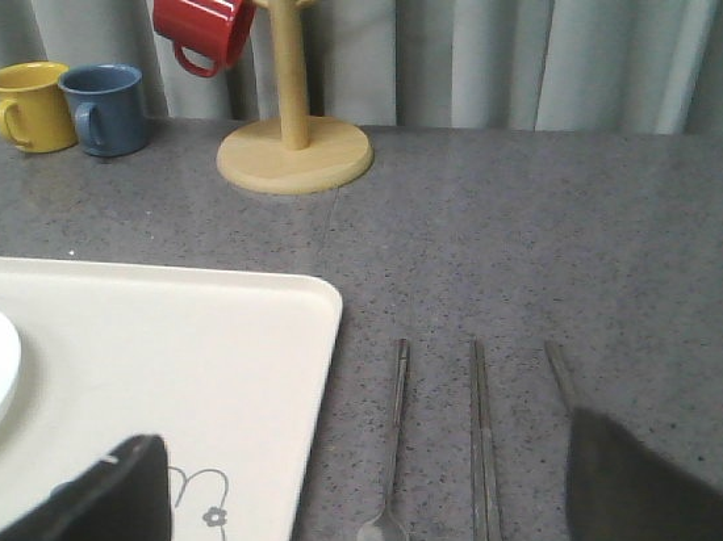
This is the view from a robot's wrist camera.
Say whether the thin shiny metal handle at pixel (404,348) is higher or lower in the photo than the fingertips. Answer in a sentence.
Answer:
In the photo, the thin shiny metal handle at pixel (404,348) appears higher than the fingertips.
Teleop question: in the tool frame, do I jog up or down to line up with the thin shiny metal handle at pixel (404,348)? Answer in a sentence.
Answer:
For pointing at the thin shiny metal handle at pixel (404,348), the required vertical shift in the gripper frame is down.
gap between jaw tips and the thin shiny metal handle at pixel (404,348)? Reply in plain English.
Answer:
Straight-line range from the fingertips to the thin shiny metal handle at pixel (404,348): 29.3cm.
